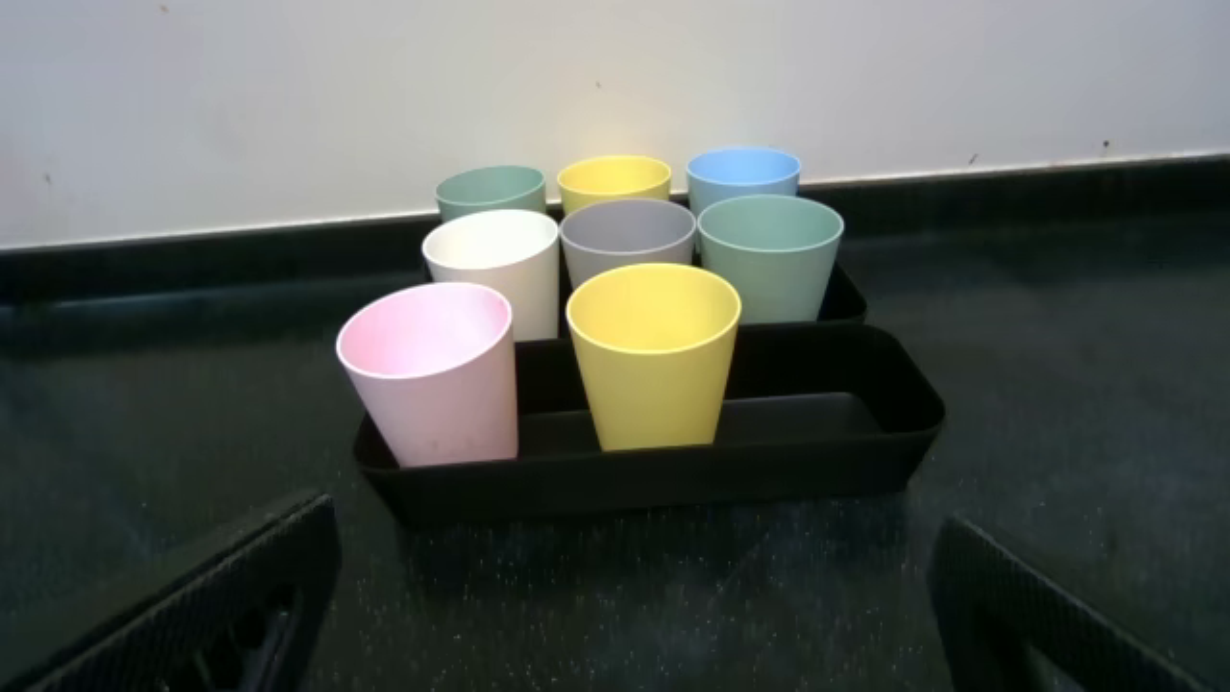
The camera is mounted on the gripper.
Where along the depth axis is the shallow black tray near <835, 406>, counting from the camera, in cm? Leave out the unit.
34.7
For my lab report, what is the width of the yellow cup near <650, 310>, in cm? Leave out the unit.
6.6
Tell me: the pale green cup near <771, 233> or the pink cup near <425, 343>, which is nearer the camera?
pink cup
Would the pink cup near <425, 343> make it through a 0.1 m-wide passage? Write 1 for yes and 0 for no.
1
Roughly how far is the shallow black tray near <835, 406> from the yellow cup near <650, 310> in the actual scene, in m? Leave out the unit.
0.121
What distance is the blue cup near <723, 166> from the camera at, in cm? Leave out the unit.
45.3
